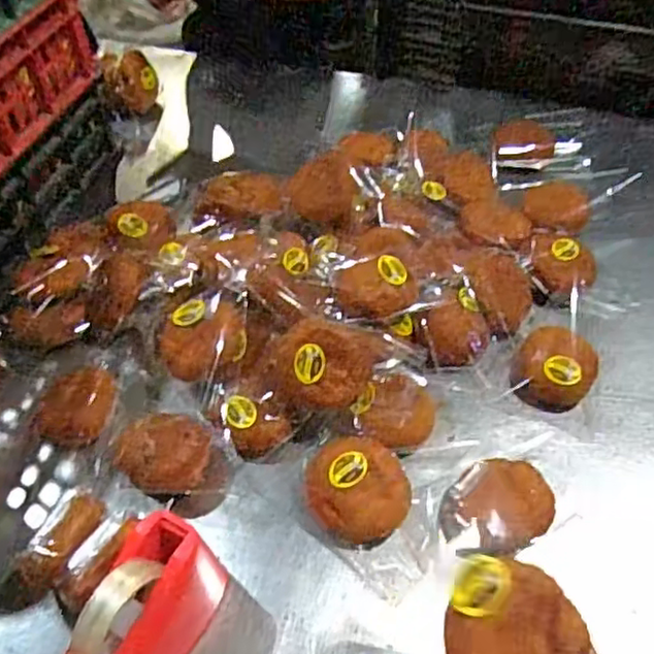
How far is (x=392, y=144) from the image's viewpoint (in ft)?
3.429

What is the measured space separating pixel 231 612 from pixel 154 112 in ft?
2.964

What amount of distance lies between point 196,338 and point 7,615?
0.333 m

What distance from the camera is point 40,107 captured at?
92.7 centimetres

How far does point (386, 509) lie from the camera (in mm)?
666

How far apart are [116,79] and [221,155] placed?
0.214 metres

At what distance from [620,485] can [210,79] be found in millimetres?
955

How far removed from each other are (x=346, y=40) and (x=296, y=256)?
66.5 cm

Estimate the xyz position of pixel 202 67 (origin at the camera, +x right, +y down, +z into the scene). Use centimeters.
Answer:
(-22.6, -47.2, 123.4)

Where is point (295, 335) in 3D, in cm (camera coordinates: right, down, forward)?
(-3.4, 0.9, 72.5)

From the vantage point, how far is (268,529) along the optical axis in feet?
2.273

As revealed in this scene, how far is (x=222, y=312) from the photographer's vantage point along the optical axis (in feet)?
2.508

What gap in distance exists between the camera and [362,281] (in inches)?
29.86

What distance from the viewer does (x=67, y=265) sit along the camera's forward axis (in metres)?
0.837

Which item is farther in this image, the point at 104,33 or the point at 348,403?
the point at 104,33

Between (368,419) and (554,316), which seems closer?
(368,419)

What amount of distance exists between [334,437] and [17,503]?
0.345 m

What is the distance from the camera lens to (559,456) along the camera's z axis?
73.7 centimetres

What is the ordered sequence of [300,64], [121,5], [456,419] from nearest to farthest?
[456,419] → [300,64] → [121,5]

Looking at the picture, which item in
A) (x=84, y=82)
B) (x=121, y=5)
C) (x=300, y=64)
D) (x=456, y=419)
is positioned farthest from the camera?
(x=121, y=5)

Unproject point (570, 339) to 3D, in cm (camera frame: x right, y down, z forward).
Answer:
(28.4, 1.5, 79.0)

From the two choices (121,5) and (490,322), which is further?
(121,5)

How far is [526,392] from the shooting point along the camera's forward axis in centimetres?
77.5
